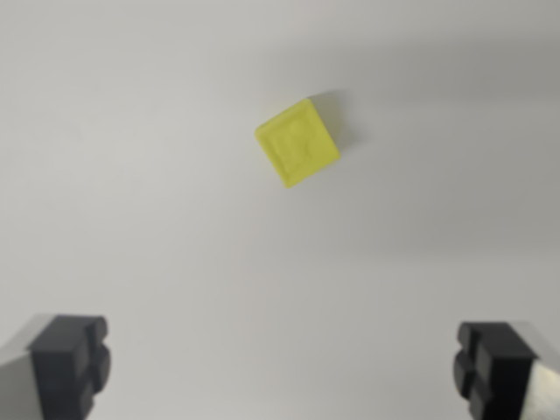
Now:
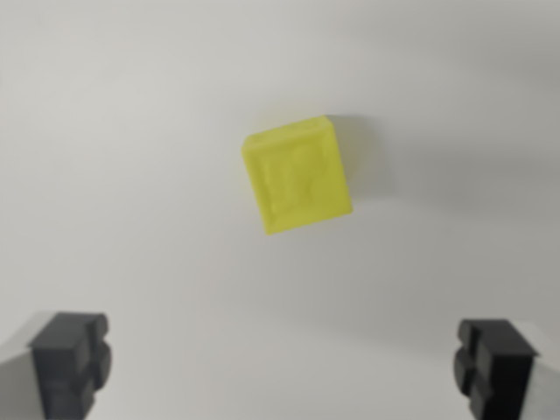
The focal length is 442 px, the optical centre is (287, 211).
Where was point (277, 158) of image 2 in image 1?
[280, 134]
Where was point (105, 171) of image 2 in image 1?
[165, 179]
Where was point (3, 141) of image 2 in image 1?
[92, 177]
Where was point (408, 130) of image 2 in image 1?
[369, 91]
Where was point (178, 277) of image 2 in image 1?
[234, 243]
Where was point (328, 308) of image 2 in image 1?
[349, 238]
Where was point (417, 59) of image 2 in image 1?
[361, 39]
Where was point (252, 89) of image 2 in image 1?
[251, 94]
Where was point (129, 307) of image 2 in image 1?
[205, 274]
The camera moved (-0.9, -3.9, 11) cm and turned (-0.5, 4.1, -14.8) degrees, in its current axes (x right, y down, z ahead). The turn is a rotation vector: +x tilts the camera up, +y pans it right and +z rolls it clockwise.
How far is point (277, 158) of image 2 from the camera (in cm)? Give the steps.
In image 1: (280, 134)
Lens distortion: small
Corrected for the turn = (280, 134) rotated by (0.5, -4.1, 14.8) degrees = (269, 127)
Shift in y = 127 - 158 = -31 px
Pixels from centre = 127 - 211 = -84 px
Depth = (focal length · move down - pixels from centre · move ahead) / shift = (442 · (-3.9) - (-84) · 11) / (-31) = (-1723.8 - (-924)) / (-31) = -799.8 / (-31) = 25.8 cm
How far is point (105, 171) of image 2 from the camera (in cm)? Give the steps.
In image 1: (165, 179)
Lens distortion: small
Corrected for the turn = (165, 179) rotated by (0.5, -4.1, 14.8) degrees = (144, 139)
Shift in x = 144 - 105 = 39 px
Pixels from centre = 144 - 287 = -143 px
Depth = (focal length · move right - pixels from centre · move ahead) / shift = (442 · (-0.9) - (-143) · 11) / 39 = (-397.8 - (-1573)) / 39 = 1175.2 / 39 = 30.1 cm
